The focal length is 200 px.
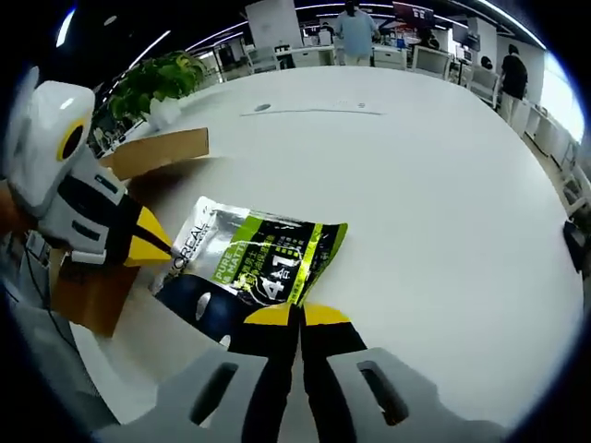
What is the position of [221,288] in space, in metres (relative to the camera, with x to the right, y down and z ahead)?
(-0.061, 0.057, 0.142)

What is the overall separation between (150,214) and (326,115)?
0.30 meters

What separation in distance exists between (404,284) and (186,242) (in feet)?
0.66

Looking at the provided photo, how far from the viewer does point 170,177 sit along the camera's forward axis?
0.896 ft

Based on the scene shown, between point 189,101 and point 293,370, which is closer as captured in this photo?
point 293,370

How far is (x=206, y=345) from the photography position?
0.374 feet

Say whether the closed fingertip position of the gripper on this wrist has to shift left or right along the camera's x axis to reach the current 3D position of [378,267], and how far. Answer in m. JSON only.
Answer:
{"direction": "right", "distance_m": 0.049}

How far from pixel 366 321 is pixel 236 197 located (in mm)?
172

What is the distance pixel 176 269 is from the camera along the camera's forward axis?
0.521 feet

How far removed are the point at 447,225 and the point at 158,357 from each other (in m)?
0.29

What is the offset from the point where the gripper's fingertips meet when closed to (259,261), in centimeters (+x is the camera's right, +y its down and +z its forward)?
(-4.1, -2.1, 2.2)

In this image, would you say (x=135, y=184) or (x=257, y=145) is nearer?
(x=257, y=145)

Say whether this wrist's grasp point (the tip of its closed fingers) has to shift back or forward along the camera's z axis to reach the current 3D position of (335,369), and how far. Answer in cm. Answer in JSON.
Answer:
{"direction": "back", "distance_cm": 7.8}

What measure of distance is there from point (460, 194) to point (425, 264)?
0.343 feet

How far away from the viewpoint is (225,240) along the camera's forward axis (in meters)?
0.17

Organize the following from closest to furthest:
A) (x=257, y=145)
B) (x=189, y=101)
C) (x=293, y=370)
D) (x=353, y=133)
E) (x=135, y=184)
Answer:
(x=293, y=370) → (x=353, y=133) → (x=257, y=145) → (x=135, y=184) → (x=189, y=101)

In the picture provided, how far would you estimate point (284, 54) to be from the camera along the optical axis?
7.663ft

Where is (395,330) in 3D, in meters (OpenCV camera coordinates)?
(0.066, 0.075, 0.102)

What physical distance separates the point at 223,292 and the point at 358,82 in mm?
572

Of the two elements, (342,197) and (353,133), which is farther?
(353,133)

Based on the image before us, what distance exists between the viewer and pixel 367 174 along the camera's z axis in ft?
0.63

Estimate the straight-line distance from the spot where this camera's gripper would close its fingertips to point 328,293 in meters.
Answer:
0.01

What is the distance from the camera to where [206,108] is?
1.693ft

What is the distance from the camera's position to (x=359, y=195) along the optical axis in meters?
0.18

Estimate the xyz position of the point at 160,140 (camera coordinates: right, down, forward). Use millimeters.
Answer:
(-152, -87, 166)

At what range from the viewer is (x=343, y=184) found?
19.0 centimetres

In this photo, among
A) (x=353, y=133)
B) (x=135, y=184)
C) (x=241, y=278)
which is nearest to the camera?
(x=241, y=278)
